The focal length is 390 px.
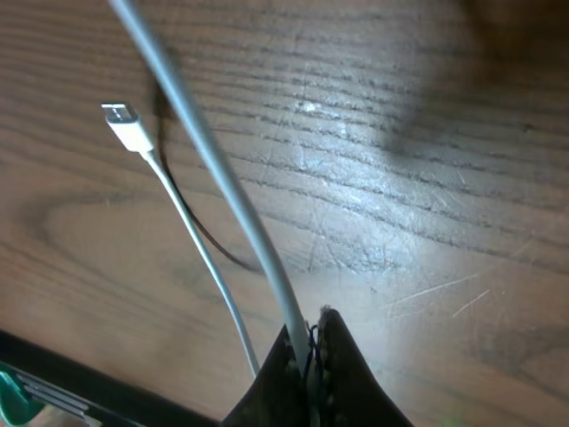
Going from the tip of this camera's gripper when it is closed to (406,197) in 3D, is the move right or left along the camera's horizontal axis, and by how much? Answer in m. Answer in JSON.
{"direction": "right", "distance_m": 0.033}

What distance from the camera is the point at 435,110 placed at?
0.320ft

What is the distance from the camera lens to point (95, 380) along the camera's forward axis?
0.32 meters

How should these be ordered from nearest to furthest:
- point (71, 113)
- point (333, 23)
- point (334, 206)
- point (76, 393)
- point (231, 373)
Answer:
point (333, 23), point (334, 206), point (71, 113), point (231, 373), point (76, 393)

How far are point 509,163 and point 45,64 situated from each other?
0.516 ft

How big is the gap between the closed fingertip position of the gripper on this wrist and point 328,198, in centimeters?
5.2

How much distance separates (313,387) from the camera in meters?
0.07

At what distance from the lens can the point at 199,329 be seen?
212 mm

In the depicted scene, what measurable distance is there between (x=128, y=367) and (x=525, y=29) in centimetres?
30.4

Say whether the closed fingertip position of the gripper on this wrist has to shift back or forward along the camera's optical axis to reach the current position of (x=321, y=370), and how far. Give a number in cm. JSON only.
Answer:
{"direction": "back", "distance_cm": 2.4}

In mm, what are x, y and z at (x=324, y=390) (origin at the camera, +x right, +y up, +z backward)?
(7, -30, -64)

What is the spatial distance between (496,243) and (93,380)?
32.8cm

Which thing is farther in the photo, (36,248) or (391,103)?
(36,248)

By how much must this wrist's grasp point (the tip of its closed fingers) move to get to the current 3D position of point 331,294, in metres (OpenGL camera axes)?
(0.014, 0.002, -0.060)

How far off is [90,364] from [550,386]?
31.3cm

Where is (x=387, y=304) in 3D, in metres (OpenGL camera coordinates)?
(0.039, -0.035, -0.145)

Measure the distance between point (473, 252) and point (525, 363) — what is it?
0.06 meters

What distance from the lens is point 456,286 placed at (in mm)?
128

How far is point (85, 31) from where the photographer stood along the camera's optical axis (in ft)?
0.41

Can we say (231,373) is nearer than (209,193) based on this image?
No

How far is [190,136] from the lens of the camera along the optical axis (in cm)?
13.5

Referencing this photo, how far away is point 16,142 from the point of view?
6.97 inches

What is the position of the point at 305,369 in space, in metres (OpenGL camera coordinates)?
(0.004, -0.029, -0.072)

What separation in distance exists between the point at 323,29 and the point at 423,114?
0.03 meters

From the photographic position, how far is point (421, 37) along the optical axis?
8.9cm

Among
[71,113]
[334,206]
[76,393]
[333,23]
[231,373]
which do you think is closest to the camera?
[333,23]

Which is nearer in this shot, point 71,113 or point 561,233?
point 561,233
